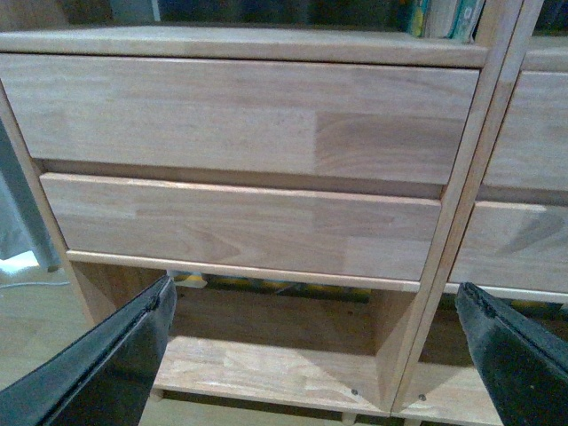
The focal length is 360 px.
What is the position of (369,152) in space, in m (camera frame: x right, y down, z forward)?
(0.101, -0.077, 0.414)

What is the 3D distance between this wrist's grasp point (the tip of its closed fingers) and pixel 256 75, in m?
0.336

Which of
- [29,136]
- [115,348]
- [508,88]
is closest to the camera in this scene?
[115,348]

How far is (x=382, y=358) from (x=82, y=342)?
2.437 feet

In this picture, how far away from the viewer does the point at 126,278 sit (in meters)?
0.736

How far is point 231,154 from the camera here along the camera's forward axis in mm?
437

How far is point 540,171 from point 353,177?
0.695ft

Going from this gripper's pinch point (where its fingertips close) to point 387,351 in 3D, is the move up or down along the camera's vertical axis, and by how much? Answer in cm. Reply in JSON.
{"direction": "down", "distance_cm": 24.2}

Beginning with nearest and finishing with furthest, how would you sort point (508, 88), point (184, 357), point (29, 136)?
1. point (508, 88)
2. point (29, 136)
3. point (184, 357)

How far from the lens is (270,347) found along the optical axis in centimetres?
85.9

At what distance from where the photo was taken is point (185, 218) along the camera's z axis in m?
0.503

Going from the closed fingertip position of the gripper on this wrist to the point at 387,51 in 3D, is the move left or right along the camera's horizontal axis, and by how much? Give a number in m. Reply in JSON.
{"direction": "right", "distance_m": 0.097}

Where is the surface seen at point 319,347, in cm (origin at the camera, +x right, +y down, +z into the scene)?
(8.6, 31.5, 85.7)

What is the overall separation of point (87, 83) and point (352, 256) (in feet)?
1.318

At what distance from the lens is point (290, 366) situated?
80.7 centimetres

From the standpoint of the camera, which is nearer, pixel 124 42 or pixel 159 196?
pixel 124 42

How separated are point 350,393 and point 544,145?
59.6 centimetres

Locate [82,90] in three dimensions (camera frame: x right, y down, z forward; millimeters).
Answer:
(-242, -152, 422)

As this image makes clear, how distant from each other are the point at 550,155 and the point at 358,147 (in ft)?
0.700

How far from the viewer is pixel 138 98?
1.364ft

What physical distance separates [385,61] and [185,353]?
0.759 m

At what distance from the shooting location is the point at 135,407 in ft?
0.267

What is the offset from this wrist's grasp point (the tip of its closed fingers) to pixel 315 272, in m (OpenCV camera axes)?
(0.038, 0.059, 0.423)

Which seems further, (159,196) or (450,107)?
(159,196)

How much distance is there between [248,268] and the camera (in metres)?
0.534

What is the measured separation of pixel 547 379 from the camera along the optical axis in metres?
0.071

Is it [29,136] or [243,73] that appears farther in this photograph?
[29,136]
